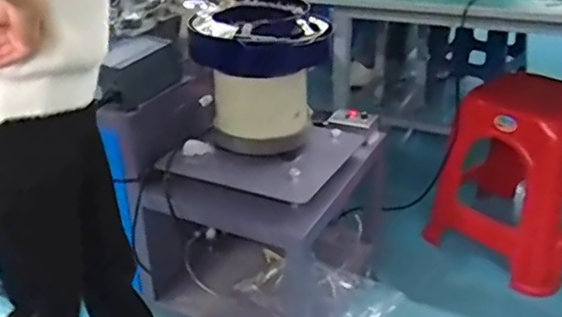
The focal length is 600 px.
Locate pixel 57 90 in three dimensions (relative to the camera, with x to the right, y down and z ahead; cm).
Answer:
(-31.2, -9.4, 82.2)

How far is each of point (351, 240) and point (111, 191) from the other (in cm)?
95.9

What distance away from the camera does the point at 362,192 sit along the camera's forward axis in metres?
1.867

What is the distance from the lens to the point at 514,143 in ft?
5.604

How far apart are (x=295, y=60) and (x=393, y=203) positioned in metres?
0.796

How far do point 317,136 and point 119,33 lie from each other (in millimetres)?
545

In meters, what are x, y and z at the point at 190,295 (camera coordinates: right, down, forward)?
(-0.231, 0.351, 1.548)

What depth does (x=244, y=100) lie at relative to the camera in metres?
1.286

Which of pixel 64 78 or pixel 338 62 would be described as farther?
pixel 338 62

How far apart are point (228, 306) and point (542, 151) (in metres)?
0.927

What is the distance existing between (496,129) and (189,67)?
884 mm

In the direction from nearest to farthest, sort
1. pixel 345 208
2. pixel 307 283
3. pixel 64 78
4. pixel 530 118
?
1. pixel 64 78
2. pixel 307 283
3. pixel 530 118
4. pixel 345 208

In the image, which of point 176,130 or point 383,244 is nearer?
point 176,130

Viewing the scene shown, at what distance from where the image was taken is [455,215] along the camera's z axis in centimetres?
191.2

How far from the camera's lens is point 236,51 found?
1.189m

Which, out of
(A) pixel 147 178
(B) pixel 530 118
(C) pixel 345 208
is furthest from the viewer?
(C) pixel 345 208

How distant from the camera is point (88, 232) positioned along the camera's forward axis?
3.406 ft

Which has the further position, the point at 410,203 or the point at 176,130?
the point at 410,203

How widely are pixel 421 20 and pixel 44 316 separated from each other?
1262 mm

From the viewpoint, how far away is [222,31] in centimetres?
118.9

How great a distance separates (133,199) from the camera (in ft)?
4.457

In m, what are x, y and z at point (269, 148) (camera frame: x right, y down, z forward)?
(-0.025, -0.023, 1.352)

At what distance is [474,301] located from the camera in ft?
6.420
